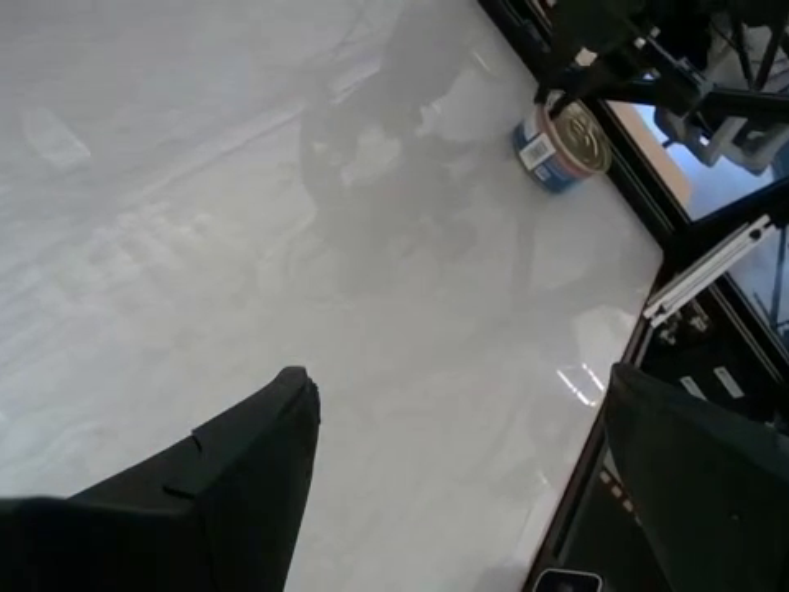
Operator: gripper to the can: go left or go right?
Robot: right
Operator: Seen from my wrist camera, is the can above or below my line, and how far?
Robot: 0.024 m up
